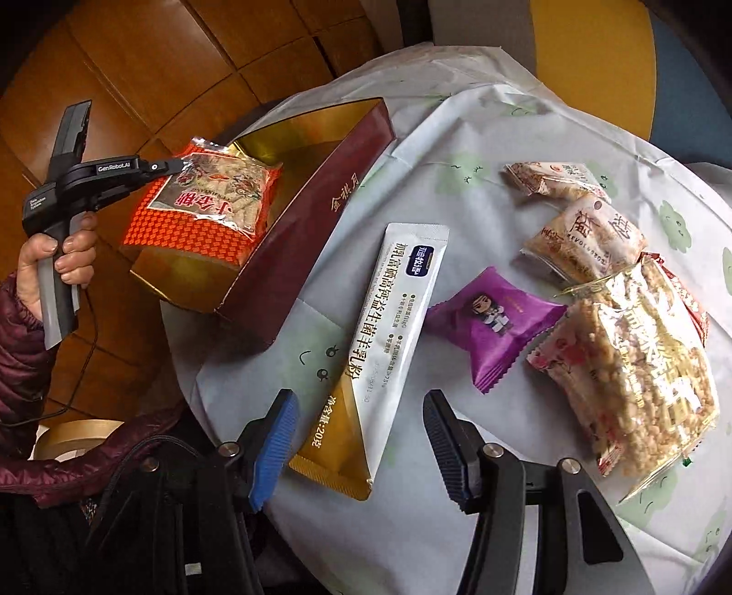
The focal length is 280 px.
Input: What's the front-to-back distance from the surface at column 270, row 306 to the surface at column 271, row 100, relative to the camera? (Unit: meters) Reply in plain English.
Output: 0.506 m behind.
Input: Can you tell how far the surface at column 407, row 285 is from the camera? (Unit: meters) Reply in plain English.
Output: About 0.163 m from the camera.
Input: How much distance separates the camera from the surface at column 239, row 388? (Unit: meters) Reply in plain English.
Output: Approximately 0.189 m.
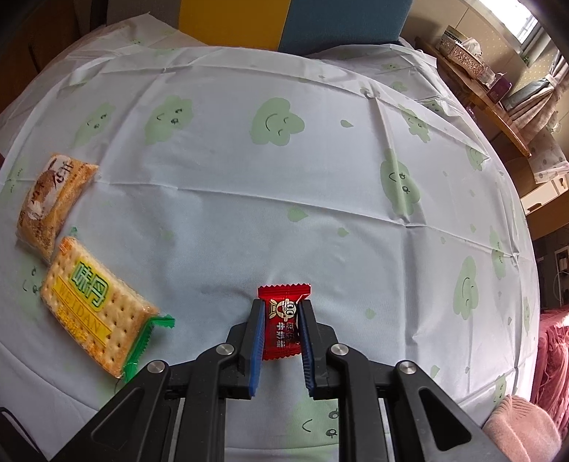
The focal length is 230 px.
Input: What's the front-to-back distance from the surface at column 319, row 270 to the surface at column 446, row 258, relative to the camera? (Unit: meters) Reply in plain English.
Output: 0.024 m behind.
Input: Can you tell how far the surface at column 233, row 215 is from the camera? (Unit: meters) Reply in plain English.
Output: About 0.145 m from the camera.
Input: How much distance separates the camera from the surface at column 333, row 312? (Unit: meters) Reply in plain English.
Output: Approximately 0.132 m.
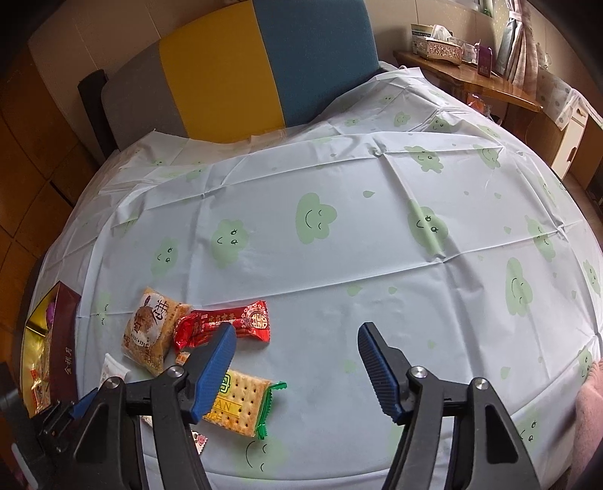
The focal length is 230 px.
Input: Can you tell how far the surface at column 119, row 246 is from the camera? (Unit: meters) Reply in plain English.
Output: About 0.293 m from the camera.
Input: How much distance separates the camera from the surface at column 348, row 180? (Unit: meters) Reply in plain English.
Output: Approximately 0.264 m.
